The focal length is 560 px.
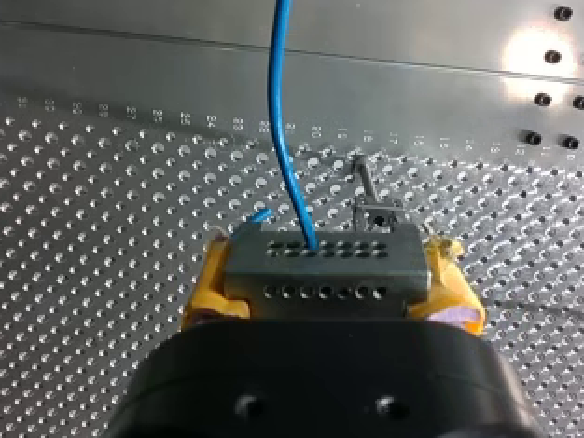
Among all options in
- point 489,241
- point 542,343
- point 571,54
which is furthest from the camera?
point 542,343

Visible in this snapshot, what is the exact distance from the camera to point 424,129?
0.426 m

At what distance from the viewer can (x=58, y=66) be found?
16.57 inches

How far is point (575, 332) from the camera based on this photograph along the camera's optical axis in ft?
1.592

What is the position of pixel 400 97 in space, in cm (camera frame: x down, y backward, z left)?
(-9.1, -41.8, -8.2)

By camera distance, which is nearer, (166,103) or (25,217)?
(166,103)

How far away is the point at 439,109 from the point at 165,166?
0.217 metres

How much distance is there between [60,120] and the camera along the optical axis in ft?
1.429

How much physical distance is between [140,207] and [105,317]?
110 millimetres

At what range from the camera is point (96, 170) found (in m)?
0.449

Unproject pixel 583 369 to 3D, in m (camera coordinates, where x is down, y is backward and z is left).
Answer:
(0.139, -0.498, -0.267)

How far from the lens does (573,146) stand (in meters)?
0.425

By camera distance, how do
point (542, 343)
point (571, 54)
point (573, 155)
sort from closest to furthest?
point (571, 54) < point (573, 155) < point (542, 343)

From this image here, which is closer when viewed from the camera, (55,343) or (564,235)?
(564,235)

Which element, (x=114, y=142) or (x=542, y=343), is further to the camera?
(x=542, y=343)

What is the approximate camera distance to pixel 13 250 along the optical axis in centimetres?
47.9

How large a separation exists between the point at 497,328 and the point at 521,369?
0.052 meters

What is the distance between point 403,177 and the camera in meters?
0.441

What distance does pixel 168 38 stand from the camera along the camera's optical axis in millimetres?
412

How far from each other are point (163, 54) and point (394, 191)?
7.99 inches

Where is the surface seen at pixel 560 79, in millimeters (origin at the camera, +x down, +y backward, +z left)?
(-105, -410, -201)

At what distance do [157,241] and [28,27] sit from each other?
0.182 m
